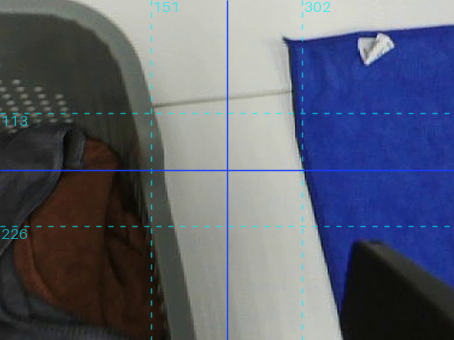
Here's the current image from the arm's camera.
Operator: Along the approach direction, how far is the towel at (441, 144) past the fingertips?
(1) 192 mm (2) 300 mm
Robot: (2) 300 mm
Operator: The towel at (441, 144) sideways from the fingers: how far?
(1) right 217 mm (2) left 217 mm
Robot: (1) right 217 mm
